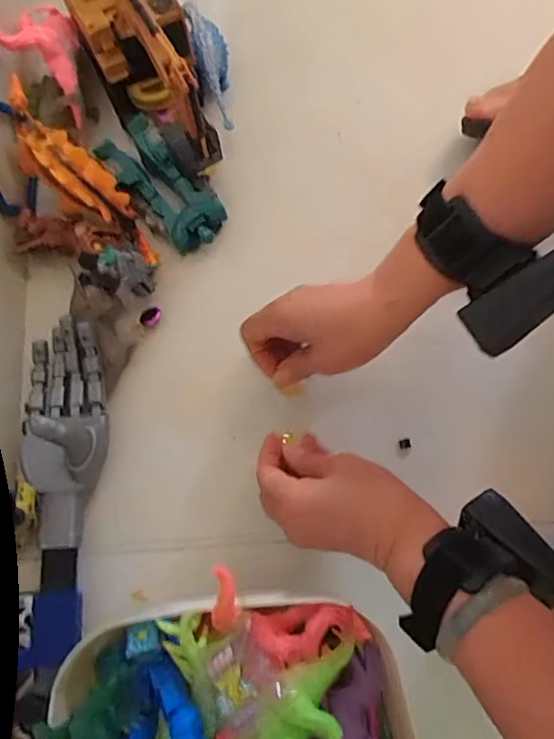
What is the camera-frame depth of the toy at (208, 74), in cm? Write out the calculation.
Opposite edges: (196, 7), (226, 129)
Real span across the view ≈ 12.2 cm
Span in the image = √((226 - 196)² + (129 - 7)²) = 126 px
Focal length ≈ 540 px
Distance from the camera = focal length × real span / span in the image = 540 × 12.2 / 126 = 52.3 cm
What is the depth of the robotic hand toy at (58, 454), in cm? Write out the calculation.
Opposite edges: (65, 314), (64, 590)
Real span across the view ≈ 21.2 cm
Span in the image = √((65 - 64)² + (590 - 314)²) = 276 px
Distance from the camera = focal length × real span / span in the image = 540 × 21.2 / 276 = 41.5 cm
